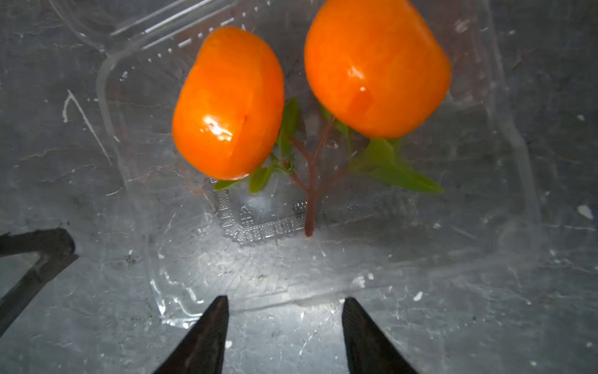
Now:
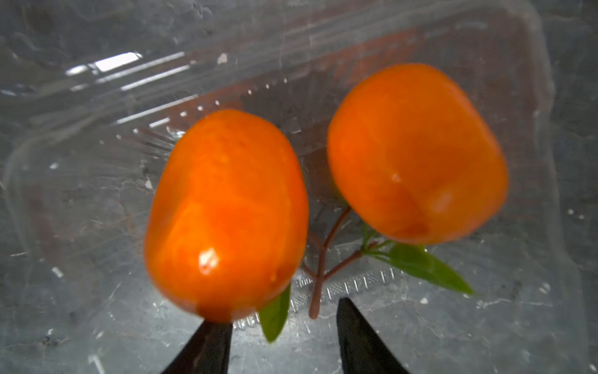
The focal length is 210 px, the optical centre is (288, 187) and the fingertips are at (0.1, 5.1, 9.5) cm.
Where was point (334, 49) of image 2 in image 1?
out of view
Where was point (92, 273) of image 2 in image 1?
[156, 207]
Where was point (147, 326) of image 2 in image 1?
[195, 248]
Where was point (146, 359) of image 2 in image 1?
[194, 275]
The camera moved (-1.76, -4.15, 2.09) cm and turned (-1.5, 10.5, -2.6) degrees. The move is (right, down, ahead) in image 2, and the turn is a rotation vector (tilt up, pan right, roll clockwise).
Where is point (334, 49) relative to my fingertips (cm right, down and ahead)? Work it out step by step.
In image 1: out of view, so can't triangulate
Estimated depth ≈ 11.3 cm
Right of the camera ≈ 2.5 cm
Down from the camera ≈ -7.0 cm
From the fingertips = (right, down, depth) - fingertips = (2.5, -7.0, 11.3) - (0.1, 5.1, 9.5) = (2.4, -12.1, 1.8) cm
If I closed now, would that point be between the fingertips? no
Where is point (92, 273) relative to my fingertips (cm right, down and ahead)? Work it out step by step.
In image 1: (156, 207)
Lens distortion: small
With the camera's turn undone = (156, 207) rotated by (1.5, -10.5, 2.6) degrees = (94, 196)
Shift in y = 196 - 273 = -77 px
Pixels from centre = 196 - 187 = 9 px
Depth = (focal length · move down - pixels from centre · move ahead) / shift = (210 · (-4.15) - 9 · 2.09) / (-77) = (-871.5 - 18.81) / (-77) = -890.31 / (-77) = 11.6 cm
Right of the camera ≈ -10.8 cm
Down from the camera ≈ 4.4 cm
From the fingertips = (right, down, depth) - fingertips = (-10.8, 4.4, 11.6) - (0.1, 5.1, 9.5) = (-10.9, -0.7, 2.1) cm
If I closed now, would that point be between the fingertips? no
